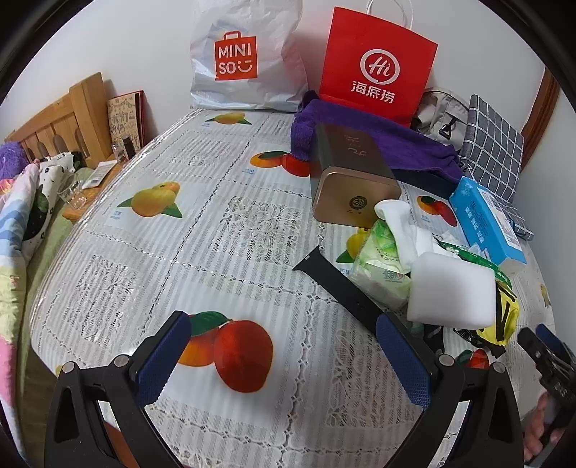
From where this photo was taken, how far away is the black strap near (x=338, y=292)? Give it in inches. 6.9 in
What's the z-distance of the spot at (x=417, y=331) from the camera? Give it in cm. 15.4 cm
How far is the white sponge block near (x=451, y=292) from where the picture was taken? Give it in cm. 12.6 cm
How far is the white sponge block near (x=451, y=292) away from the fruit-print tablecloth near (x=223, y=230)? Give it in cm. 20.3 cm
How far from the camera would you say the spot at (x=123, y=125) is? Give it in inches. 21.2 in
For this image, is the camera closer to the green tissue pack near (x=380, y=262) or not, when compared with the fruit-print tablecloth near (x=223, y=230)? yes
